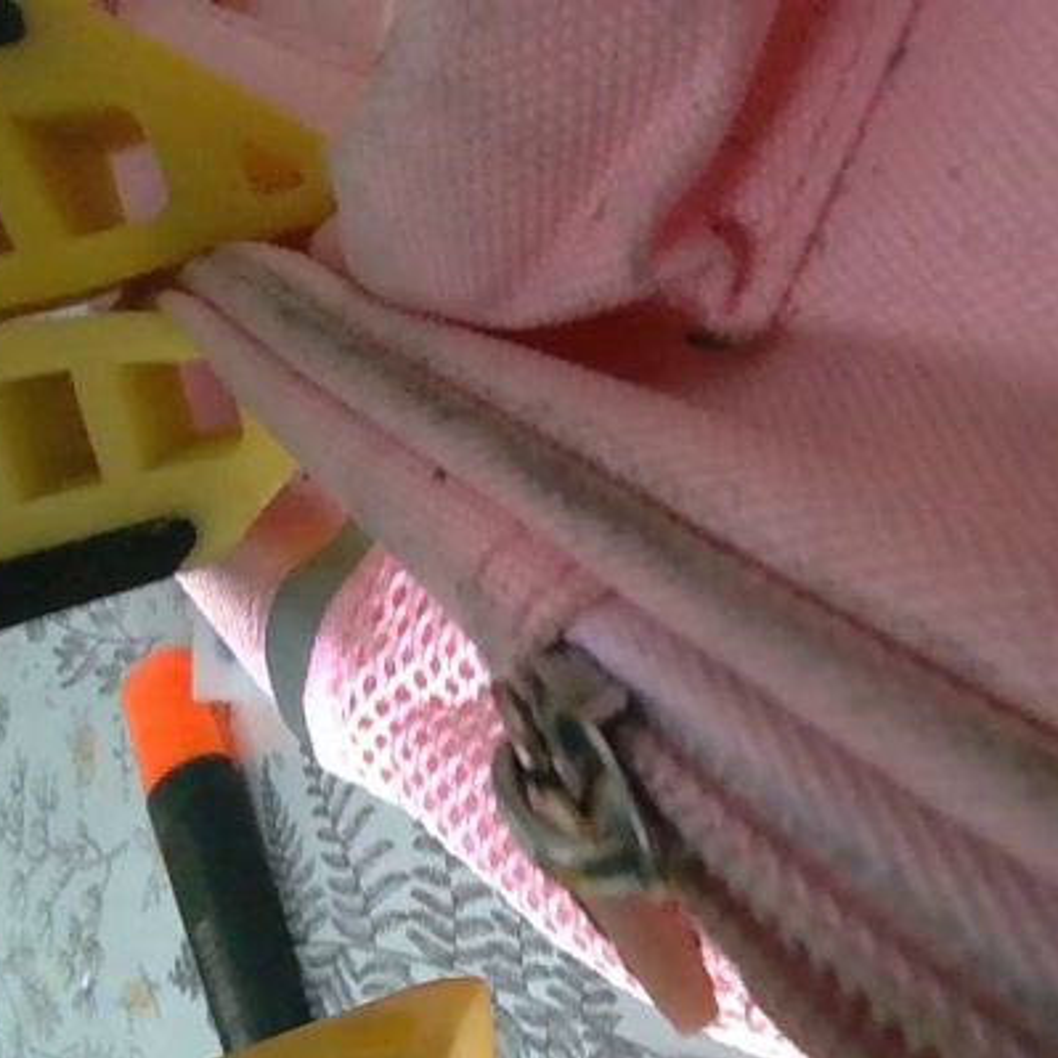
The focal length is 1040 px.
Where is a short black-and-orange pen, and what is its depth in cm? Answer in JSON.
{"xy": [216, 849], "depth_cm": 23.3}
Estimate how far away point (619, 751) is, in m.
0.067
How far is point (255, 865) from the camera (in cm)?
23.4
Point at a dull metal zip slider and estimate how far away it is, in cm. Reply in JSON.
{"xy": [574, 783], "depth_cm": 6.9}
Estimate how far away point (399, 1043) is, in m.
0.078
